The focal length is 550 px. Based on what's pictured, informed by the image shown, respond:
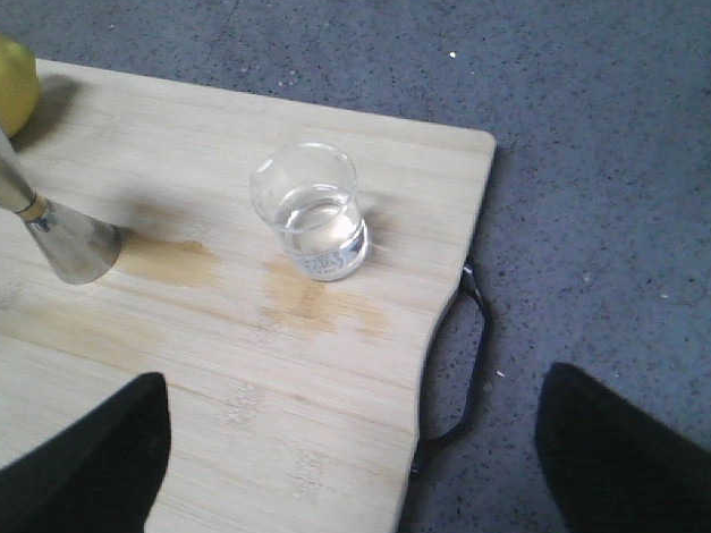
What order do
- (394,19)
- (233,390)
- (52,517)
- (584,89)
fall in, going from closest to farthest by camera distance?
1. (52,517)
2. (233,390)
3. (584,89)
4. (394,19)

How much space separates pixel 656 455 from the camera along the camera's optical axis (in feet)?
0.260

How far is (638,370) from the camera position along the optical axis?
10.62 inches

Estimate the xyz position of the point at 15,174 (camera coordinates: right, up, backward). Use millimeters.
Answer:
(-156, 43, -258)

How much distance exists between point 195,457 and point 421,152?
0.201 meters

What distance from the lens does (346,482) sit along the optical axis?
0.248 metres

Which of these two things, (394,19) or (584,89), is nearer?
(584,89)

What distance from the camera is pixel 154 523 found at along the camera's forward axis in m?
0.252

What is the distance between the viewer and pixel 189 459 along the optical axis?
26.3 centimetres

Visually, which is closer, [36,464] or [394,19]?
[36,464]

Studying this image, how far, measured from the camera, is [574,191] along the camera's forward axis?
0.318 metres

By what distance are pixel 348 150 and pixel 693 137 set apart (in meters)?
0.201

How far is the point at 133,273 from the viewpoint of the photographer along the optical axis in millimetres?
315

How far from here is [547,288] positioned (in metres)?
0.294

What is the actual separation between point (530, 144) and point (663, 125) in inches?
3.06

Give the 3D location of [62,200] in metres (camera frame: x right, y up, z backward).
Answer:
(-0.181, 0.041, -0.347)

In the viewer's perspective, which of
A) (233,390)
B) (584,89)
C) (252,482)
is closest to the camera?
(252,482)

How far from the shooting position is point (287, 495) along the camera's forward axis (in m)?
0.249

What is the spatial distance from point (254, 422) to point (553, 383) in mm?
188

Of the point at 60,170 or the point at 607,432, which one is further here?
the point at 60,170

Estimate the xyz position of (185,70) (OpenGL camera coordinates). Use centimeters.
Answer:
(-12.4, 14.3, -40.8)

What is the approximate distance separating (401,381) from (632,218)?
15.9 centimetres

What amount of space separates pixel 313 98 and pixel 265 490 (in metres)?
0.251
